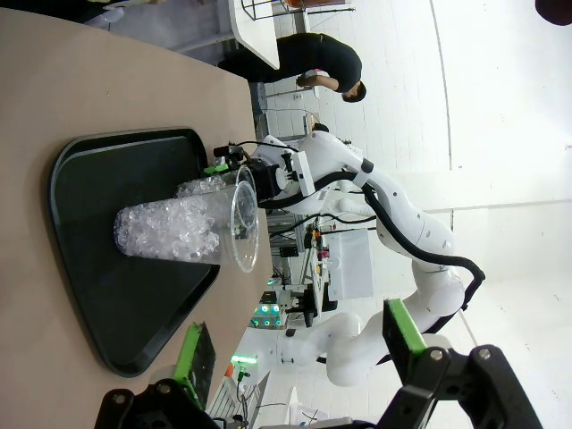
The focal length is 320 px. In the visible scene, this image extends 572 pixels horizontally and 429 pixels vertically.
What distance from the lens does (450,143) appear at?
3691 mm

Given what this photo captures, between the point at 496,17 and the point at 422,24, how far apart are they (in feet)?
3.746

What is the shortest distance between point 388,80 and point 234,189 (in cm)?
393.2

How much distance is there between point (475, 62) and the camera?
10.822 feet

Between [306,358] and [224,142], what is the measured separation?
0.620 metres

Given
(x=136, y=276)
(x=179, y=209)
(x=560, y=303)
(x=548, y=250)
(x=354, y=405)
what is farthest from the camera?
(x=548, y=250)

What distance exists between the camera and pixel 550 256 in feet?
12.191

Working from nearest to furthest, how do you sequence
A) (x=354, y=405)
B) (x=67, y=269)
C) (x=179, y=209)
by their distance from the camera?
1. (x=67, y=269)
2. (x=179, y=209)
3. (x=354, y=405)

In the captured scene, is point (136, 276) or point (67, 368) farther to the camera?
point (136, 276)

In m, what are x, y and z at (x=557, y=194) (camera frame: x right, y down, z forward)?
(3.882, -0.382, 3.482)

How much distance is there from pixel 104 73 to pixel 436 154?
162.29 inches

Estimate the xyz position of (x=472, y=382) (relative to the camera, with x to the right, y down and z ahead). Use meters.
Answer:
(0.062, 0.054, 0.087)

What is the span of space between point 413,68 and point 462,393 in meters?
4.207

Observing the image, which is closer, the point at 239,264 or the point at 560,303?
the point at 239,264

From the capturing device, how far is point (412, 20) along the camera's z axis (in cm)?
329.6

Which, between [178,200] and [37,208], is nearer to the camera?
[37,208]

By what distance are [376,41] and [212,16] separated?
2073mm

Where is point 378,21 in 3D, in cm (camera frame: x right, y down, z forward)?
(113.0, -247.0, 338.0)

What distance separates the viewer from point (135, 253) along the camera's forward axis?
0.330 m

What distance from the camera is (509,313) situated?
3210 mm

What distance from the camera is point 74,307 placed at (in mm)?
255

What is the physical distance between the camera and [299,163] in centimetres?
54.5

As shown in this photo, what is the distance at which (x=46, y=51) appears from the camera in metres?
0.213
